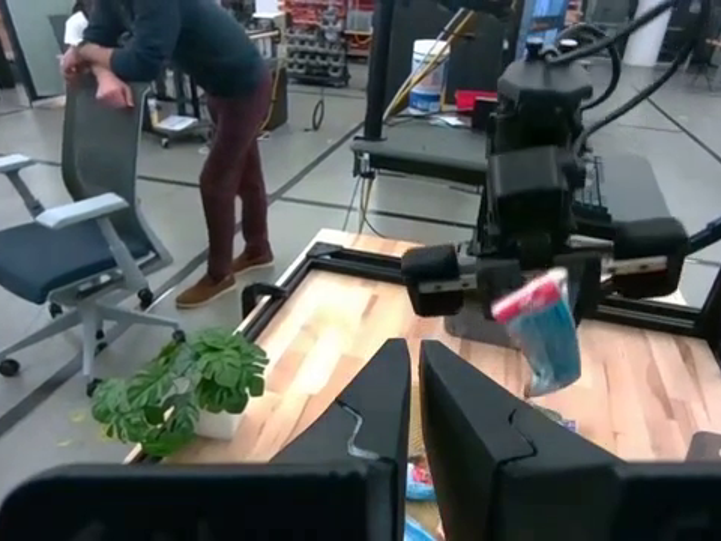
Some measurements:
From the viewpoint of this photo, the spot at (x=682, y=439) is 58 centimeters away.
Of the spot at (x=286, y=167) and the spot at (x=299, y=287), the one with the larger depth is the spot at (x=286, y=167).
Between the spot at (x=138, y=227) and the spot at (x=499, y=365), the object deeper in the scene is the spot at (x=138, y=227).
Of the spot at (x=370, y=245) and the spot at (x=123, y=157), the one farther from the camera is the spot at (x=123, y=157).
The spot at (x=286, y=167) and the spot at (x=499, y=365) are 273 centimeters apart.
